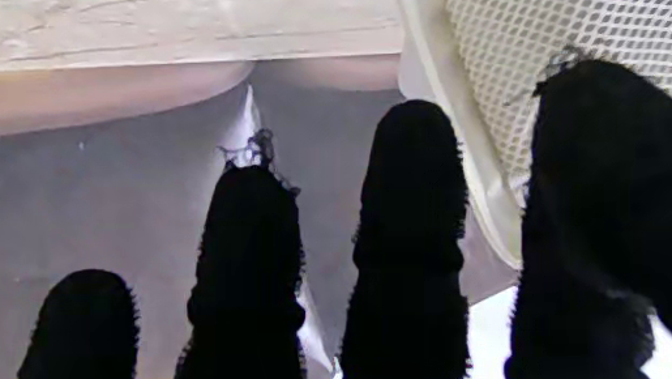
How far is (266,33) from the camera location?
359 millimetres

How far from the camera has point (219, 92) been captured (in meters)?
0.47

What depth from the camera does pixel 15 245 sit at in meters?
0.37

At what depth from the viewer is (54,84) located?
0.37 meters

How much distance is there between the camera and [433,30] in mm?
222

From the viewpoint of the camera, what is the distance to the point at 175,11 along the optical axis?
0.30 m

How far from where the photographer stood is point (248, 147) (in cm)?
48.0

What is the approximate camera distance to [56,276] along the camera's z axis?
376mm
